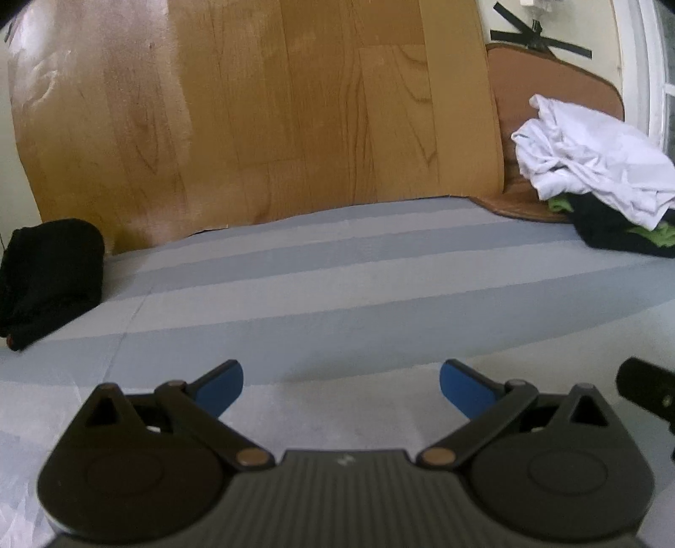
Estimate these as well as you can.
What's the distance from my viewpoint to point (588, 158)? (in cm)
22.5 cm
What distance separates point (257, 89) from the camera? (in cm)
33.7 cm
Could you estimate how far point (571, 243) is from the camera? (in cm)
24.8 cm
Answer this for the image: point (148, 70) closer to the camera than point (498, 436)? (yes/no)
no
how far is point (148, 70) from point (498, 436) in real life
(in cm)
50.5 cm
